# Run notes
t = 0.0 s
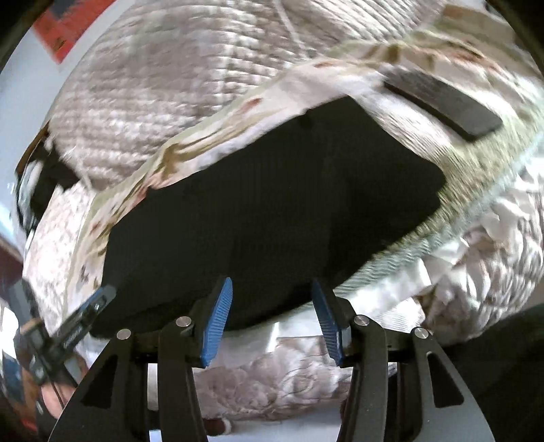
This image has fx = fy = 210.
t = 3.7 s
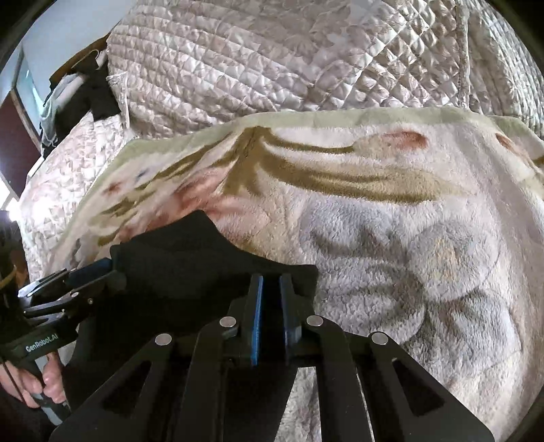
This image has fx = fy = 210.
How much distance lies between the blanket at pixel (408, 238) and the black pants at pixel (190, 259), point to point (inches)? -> approximately 6.3 in
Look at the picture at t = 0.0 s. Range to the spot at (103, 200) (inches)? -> approximately 20.0 in
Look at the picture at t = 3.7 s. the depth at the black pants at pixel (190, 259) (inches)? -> approximately 5.8 in
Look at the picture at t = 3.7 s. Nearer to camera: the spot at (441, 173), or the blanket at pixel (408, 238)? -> the blanket at pixel (408, 238)
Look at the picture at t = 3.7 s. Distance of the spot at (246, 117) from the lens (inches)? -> approximately 12.5 in
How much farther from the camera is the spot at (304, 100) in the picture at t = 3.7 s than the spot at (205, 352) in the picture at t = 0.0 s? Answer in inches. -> 10.1 in
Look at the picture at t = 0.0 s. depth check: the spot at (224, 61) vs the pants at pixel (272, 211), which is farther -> the spot at (224, 61)
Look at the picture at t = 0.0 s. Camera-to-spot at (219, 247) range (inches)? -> approximately 6.5 in
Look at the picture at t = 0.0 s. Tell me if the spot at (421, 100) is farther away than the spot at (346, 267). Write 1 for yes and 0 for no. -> 1
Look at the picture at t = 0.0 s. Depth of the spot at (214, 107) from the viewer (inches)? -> approximately 18.3 in
